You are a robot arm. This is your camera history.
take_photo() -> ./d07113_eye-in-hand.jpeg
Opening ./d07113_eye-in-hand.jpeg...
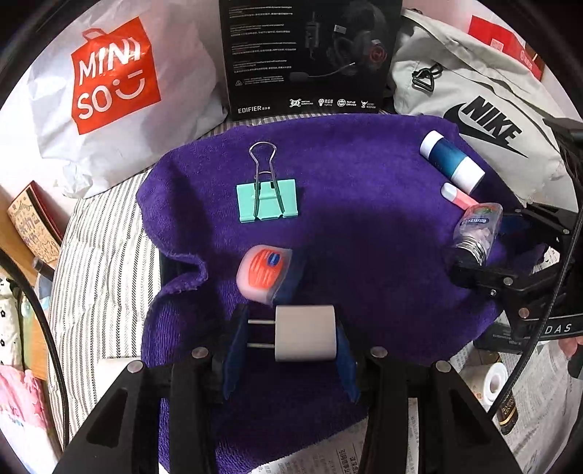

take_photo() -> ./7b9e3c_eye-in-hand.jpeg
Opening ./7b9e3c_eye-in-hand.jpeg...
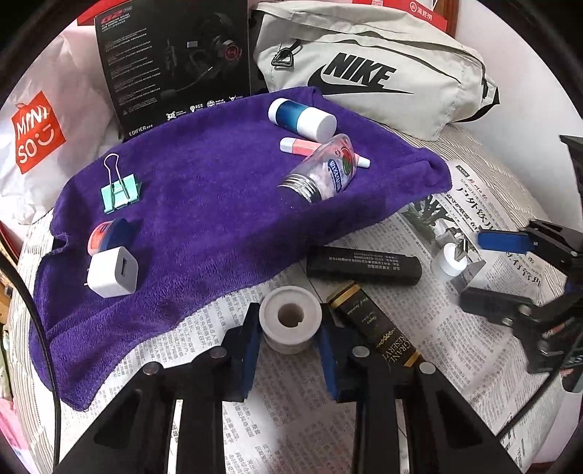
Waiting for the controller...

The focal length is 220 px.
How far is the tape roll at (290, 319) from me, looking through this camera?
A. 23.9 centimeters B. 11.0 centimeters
B
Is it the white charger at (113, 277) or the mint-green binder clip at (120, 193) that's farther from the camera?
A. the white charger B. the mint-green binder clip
B
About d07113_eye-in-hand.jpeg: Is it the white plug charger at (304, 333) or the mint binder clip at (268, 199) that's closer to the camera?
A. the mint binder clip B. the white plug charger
B
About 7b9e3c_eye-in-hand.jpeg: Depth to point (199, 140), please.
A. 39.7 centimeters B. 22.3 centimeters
B
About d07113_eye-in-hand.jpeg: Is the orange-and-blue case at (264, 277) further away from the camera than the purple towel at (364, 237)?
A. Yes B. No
B
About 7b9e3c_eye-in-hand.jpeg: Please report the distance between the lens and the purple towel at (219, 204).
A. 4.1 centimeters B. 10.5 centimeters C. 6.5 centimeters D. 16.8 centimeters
D
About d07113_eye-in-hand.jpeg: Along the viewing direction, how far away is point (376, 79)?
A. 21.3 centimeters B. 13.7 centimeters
A
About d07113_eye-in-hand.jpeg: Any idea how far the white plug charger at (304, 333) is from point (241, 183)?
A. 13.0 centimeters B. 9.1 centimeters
A
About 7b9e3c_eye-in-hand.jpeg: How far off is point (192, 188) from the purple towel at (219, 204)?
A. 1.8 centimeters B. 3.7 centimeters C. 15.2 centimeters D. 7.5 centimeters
B
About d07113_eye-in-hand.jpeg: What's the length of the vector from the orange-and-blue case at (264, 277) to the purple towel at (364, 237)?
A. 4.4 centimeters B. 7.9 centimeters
B
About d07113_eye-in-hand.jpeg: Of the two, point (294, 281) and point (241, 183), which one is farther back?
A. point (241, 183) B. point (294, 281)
A
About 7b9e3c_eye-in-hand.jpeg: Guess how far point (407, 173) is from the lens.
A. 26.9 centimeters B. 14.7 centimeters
B
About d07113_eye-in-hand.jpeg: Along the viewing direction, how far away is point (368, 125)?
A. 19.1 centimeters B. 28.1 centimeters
A
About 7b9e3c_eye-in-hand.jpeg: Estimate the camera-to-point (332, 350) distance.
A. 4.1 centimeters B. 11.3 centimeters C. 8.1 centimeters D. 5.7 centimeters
C
